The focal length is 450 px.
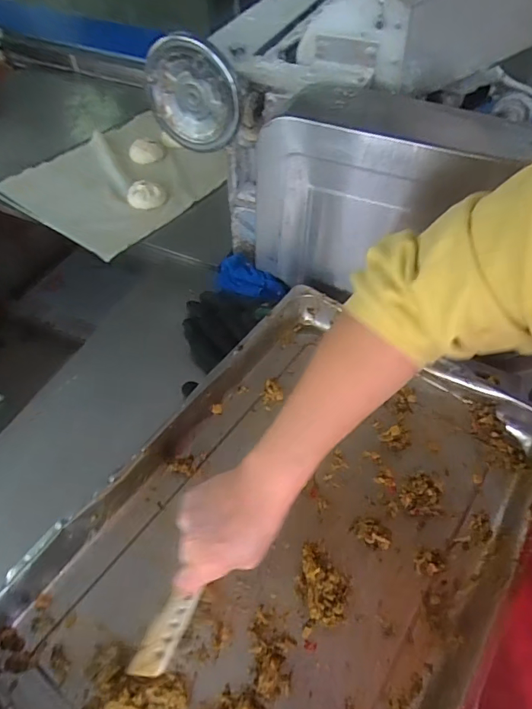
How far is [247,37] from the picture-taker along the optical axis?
76.0 cm

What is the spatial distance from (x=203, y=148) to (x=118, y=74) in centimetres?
98.5

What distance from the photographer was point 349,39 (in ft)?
1.925

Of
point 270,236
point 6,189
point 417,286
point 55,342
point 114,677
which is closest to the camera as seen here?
point 417,286

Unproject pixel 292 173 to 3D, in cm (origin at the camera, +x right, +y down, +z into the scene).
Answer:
(3.4, -22.9, 57.1)

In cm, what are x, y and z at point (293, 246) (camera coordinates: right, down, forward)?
(4.2, -16.0, 67.1)

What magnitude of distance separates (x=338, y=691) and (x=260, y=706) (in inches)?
2.89

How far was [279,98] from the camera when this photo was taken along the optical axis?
0.615m

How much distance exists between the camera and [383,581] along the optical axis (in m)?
0.478

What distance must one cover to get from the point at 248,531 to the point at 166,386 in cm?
36.4

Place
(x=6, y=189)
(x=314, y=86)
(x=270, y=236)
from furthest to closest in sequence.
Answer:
1. (x=6, y=189)
2. (x=270, y=236)
3. (x=314, y=86)

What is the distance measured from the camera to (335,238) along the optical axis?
63.0 cm

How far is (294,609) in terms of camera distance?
1.495ft

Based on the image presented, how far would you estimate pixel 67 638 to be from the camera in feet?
1.406

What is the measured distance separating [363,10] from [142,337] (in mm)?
524

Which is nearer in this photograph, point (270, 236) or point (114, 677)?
point (114, 677)

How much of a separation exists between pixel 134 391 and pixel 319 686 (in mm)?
429

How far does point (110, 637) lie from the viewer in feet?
1.439

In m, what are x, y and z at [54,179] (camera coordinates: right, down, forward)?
(-0.491, -0.405, 1.043)

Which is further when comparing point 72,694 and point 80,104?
point 80,104

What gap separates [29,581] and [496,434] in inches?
21.77

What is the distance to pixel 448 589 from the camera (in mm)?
462

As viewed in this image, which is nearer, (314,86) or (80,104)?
(314,86)
